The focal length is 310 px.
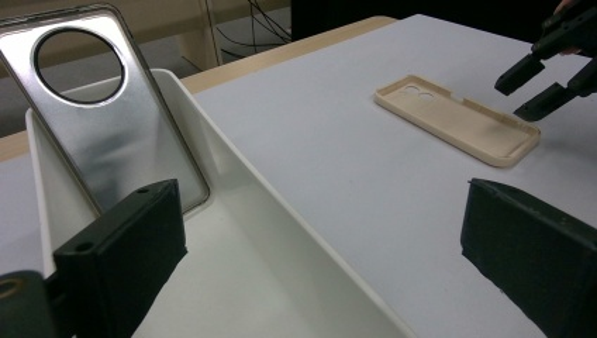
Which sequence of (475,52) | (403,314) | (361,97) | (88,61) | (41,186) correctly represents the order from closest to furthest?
(41,186), (403,314), (361,97), (475,52), (88,61)

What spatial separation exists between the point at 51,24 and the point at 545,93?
0.393 meters

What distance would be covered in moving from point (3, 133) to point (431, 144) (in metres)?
1.984

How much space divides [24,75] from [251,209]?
0.565 ft

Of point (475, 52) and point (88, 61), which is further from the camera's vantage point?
point (88, 61)

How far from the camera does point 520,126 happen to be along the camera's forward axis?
32.6 centimetres

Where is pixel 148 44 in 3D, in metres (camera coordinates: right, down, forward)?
(-1.119, -0.933, 2.267)

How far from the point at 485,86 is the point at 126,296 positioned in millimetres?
460

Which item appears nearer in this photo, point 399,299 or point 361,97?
point 399,299

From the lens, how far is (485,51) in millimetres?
477

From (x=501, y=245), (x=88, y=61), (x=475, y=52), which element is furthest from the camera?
(x=88, y=61)

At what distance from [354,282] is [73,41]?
1.646 m

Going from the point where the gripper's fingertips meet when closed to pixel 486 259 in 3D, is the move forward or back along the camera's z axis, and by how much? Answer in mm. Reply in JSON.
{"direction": "back", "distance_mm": 28}

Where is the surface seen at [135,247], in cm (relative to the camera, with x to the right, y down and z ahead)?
(-3.7, 1.8, 6.9)

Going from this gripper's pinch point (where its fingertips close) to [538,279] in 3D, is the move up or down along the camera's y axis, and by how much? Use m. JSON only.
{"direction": "down", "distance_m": 0.018}

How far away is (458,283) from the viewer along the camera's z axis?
0.207 metres

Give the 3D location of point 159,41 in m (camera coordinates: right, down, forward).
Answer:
(-1.045, -0.963, 2.290)

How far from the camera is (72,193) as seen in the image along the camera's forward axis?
0.635 feet

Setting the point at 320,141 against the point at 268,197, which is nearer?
the point at 268,197

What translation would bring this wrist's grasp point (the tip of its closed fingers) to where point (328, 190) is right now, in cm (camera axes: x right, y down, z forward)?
(1.7, 1.2, 15.9)

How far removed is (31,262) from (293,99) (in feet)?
0.978

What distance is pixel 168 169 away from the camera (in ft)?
0.806

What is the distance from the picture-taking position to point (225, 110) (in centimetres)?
37.1

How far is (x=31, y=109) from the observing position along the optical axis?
0.197m

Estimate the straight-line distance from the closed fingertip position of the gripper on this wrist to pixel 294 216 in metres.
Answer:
0.027

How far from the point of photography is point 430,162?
298 mm

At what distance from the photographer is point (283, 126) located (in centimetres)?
34.7
